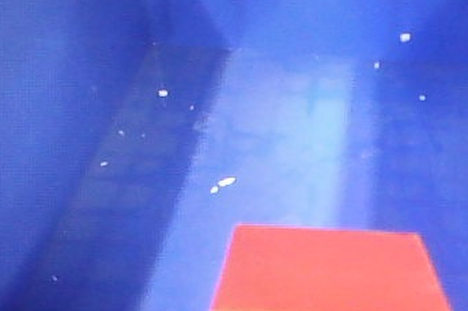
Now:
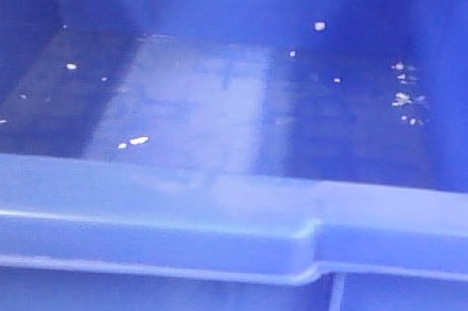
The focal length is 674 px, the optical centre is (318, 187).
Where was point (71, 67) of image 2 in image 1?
[163, 94]
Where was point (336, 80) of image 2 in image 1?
[421, 98]
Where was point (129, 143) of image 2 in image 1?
[219, 185]
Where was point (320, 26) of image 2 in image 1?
[405, 37]
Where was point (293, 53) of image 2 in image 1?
[377, 65]
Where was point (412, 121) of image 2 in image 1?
out of view
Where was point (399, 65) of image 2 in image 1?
out of view
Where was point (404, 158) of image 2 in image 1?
out of view
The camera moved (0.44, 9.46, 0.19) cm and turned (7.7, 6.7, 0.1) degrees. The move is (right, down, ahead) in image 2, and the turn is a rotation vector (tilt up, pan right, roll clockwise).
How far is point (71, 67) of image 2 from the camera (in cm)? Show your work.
In image 1: (163, 94)
Lens distortion: small
With the camera's turn undone = (163, 94) rotated by (-7.7, -6.7, -0.1) degrees = (79, 184)
Shift in y = 184 - 67 = 117 px
Pixels from centre = 184 - 187 = -3 px
Depth = (focal length * move down - pixels from centre * move ahead) / shift = (674 * 9.46 - (-3) * 0.19) / 117 = (6376.04 - (-0.57)) / 117 = 6376.61 / 117 = 54.5 cm
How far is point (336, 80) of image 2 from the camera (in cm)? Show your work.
In image 1: (421, 98)
Lens distortion: small
With the camera's turn undone = (421, 98) rotated by (-7.7, -6.7, -0.1) degrees = (341, 190)
Shift in y = 190 - 80 = 110 px
Pixels from centre = 190 - 187 = 3 px
Depth = (focal length * move down - pixels from centre * move ahead) / shift = (674 * 9.46 - 3 * 0.19) / 110 = (6376.04 - 0.57) / 110 = 6375.47 / 110 = 58.0 cm
